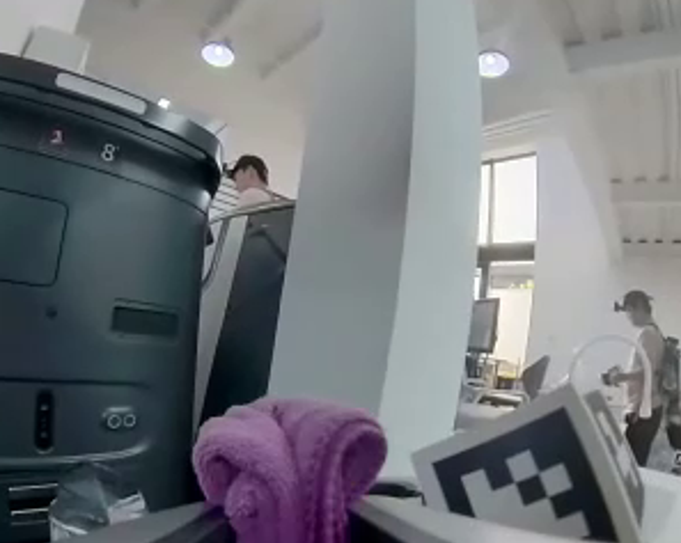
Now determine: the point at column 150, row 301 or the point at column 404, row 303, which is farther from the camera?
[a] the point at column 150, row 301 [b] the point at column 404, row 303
a
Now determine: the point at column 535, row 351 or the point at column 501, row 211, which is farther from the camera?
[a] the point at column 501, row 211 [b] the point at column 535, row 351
a
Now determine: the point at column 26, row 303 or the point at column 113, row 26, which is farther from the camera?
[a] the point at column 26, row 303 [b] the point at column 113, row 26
b
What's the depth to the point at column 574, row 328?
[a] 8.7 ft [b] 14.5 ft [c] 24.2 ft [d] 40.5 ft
b
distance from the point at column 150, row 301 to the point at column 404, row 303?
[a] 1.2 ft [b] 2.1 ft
a
